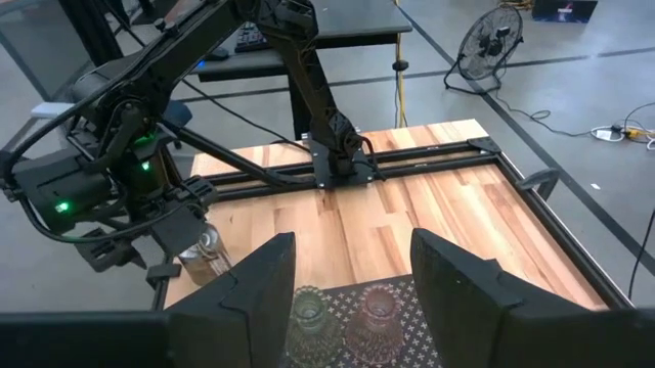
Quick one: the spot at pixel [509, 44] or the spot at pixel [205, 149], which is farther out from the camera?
the spot at pixel [509, 44]

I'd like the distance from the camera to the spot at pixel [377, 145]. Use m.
0.844 meters

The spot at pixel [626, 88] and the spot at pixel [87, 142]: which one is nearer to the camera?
the spot at pixel [87, 142]

